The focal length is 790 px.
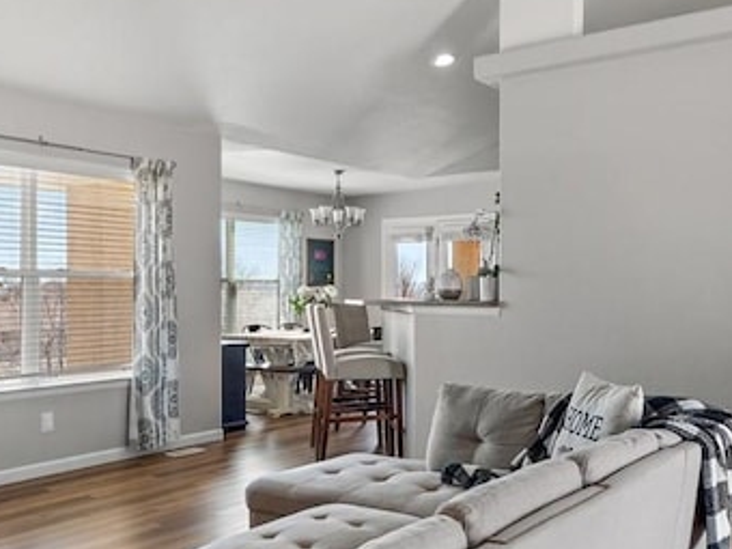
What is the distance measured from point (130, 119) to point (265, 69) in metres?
1.06

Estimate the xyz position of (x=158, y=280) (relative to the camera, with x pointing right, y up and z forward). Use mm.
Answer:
(-1506, -53, 5929)

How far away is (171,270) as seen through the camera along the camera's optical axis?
6.01 metres

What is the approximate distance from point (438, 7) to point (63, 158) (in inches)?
107

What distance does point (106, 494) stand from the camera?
482cm

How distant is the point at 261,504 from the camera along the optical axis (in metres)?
3.15

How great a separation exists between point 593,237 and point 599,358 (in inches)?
25.9

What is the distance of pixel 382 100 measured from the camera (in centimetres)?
662

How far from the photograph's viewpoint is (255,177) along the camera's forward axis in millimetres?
9316

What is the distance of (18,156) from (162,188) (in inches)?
40.2

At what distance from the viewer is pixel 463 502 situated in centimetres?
157

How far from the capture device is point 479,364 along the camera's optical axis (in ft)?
15.5

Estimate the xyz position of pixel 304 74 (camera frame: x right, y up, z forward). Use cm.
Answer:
(-43, 145, 589)

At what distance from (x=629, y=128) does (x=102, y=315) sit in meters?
3.86

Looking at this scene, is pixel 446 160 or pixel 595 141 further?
pixel 446 160

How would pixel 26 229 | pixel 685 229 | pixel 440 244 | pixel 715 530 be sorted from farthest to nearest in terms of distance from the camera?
pixel 440 244
pixel 26 229
pixel 685 229
pixel 715 530

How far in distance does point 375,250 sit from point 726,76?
707cm

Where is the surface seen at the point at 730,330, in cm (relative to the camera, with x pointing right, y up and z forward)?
(181, -28, 382)

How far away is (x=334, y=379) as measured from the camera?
5.57 meters

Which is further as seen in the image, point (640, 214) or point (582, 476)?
point (640, 214)

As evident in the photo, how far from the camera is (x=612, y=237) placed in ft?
13.8

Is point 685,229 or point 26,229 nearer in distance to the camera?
point 685,229

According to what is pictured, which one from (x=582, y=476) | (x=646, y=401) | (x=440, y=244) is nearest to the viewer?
(x=582, y=476)
